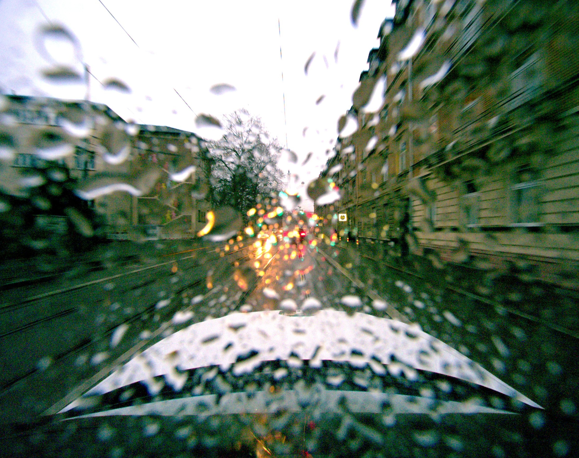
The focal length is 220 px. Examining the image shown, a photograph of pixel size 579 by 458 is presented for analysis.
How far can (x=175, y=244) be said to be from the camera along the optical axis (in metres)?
26.0

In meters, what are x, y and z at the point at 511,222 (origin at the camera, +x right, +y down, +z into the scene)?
(7.21, -0.17, 7.15)

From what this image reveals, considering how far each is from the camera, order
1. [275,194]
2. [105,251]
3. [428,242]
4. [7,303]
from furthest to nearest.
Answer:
[275,194] → [105,251] → [428,242] → [7,303]

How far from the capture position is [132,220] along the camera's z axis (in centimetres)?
2399

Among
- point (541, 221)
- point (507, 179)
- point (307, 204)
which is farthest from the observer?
point (307, 204)

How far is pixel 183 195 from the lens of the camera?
2877 cm

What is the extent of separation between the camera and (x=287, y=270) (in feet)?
26.5

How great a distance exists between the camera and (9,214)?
13690 millimetres

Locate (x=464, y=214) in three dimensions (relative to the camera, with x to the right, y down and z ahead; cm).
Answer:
(724, -56, 914)

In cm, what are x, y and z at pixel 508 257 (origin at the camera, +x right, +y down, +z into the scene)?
(694, 96, 698)

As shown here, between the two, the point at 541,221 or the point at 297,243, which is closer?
the point at 541,221

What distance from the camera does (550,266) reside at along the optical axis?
5857 millimetres

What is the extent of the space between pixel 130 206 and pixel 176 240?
5884mm

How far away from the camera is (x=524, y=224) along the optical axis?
6758 mm

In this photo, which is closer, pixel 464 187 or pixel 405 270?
pixel 405 270

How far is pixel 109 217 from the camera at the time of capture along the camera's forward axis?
882 inches

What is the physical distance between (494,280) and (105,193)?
1223 inches

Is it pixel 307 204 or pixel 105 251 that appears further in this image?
pixel 307 204

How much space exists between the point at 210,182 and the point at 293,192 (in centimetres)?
2192

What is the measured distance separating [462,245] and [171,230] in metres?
27.3

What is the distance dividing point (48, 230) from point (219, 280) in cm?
1205

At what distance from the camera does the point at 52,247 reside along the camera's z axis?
12.0 m

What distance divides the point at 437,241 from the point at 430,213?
1.83 m
